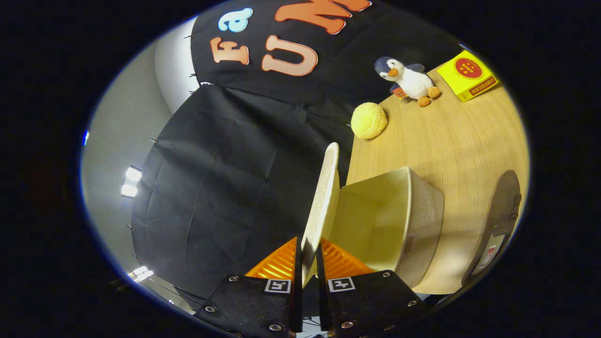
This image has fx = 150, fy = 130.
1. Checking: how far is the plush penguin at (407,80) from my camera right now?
0.309 meters
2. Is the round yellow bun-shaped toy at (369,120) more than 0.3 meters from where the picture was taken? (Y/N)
Y
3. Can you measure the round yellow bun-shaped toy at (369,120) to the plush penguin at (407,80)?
0.243 meters
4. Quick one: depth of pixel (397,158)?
0.431 meters
